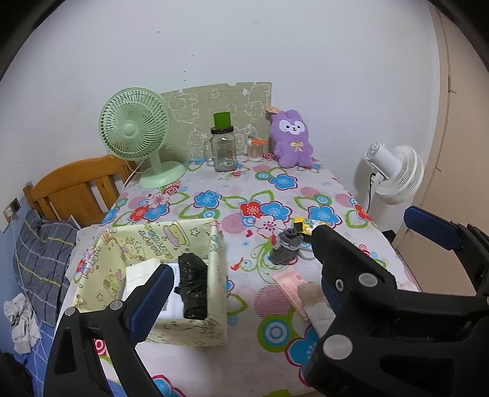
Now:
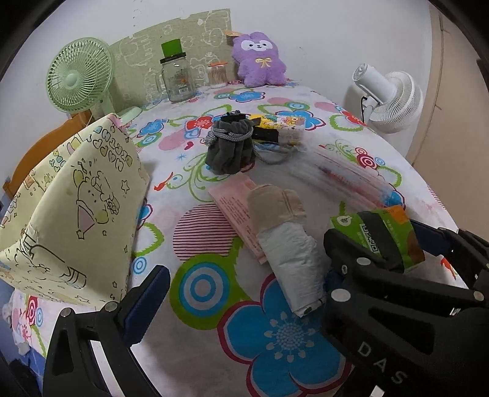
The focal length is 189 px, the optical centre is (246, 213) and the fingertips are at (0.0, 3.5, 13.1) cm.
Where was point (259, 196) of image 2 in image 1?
[306, 288]
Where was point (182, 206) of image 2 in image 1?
[256, 285]
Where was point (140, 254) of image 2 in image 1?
[231, 313]
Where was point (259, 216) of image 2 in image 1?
[306, 298]
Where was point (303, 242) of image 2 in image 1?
[327, 311]
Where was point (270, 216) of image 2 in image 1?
[311, 298]
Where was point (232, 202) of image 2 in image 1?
[289, 287]
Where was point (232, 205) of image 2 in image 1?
[290, 289]
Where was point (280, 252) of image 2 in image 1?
[316, 315]
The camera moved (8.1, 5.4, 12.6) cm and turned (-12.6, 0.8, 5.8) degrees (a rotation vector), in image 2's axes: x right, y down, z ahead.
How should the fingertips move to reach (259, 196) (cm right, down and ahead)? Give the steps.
Match in image 1: (306, 288)
Lens distortion: too large to triangulate
Depth ≈ 13.7 cm
Right of the camera = (x − centre x) × depth / focal length = (259 − 246) × 13.7 / 189 = 0.9 cm
Down from the camera = (y − centre y) × depth / focal length = (196 − 213) × 13.7 / 189 = -1.2 cm
From the fingertips = (right, down, depth) − fingertips = (0.9, -1.2, 13.7) − (0.0, 3.5, 13.1) = (0.9, -4.7, 0.6) cm
Between the fingers? no
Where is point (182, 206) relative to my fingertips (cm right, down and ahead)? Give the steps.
Match in image 1: (256, 285)
Lens distortion: small
With the camera's turn undone = (256, 285) rotated by (12.6, -0.8, -5.8) degrees = (258, 239)
Disparity in x = 258 − 182 = 76 px
Pixels from centre = 258 − 246 = 12 px
Depth = (focal length × move right − pixels from centre × move ahead) / disparity = (189 × 8.1 − 12 × 12.6) / 76 = (1530.9 − 151.2) / 76 = 1379.7 / 76 = 18.2 cm
Right of the camera ≈ -6.4 cm
Down from the camera ≈ -0.7 cm
From the fingertips = (right, down, depth) − fingertips = (-6.4, -0.7, 18.2) − (0.0, 3.5, 13.1) = (-6.4, -4.2, 5.1) cm
Between the fingers? no
